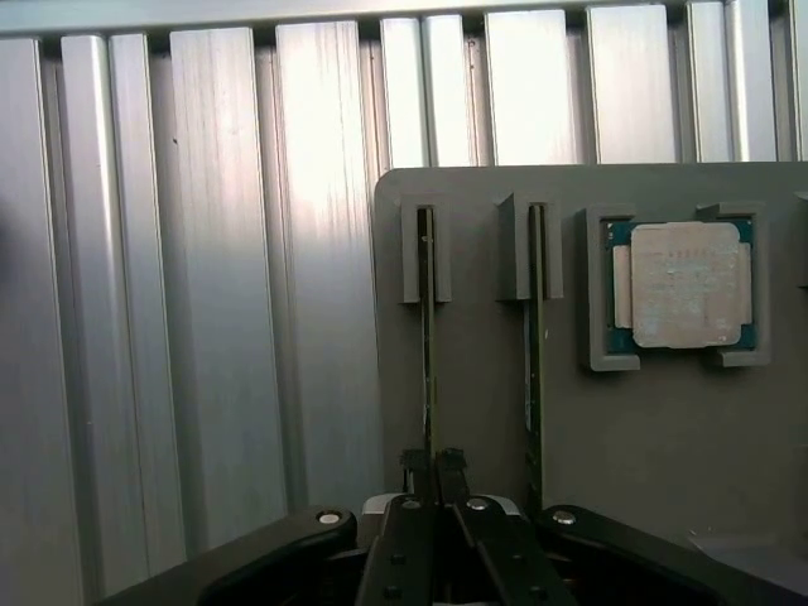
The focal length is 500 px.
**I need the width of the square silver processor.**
about 4.3 cm

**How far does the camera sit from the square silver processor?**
about 16.9 cm

